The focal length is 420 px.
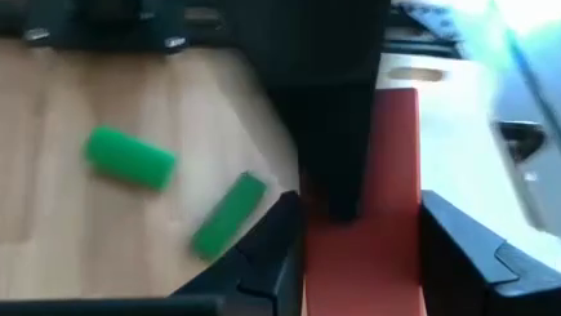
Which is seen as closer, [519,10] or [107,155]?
[107,155]

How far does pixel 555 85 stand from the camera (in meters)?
2.002

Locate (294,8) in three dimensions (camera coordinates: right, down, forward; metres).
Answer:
(0.003, -0.027, 0.073)

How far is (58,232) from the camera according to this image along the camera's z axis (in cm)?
30.8

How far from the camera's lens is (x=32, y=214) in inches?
12.20

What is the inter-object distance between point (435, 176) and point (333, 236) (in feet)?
1.098

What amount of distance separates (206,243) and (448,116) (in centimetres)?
28.1

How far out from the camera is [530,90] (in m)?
1.938

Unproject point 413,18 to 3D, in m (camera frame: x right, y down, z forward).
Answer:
(0.158, -0.165, 0.477)

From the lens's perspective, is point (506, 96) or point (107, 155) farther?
point (506, 96)

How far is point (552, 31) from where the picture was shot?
2.229 meters

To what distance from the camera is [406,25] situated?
484mm

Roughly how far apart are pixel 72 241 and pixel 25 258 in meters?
0.029

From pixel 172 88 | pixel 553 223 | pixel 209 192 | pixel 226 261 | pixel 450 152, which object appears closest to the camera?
pixel 226 261

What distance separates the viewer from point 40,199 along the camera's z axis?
316mm

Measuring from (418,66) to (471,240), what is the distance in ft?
1.106

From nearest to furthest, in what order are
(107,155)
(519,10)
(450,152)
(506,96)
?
(107,155) < (450,152) < (506,96) < (519,10)

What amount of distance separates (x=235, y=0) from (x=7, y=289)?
293 millimetres

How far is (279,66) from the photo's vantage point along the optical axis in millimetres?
78

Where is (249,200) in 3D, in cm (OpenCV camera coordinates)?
(-2.4, 3.4, 33.8)

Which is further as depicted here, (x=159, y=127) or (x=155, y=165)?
(x=159, y=127)

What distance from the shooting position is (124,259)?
310mm

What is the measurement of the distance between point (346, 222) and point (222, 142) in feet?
0.916
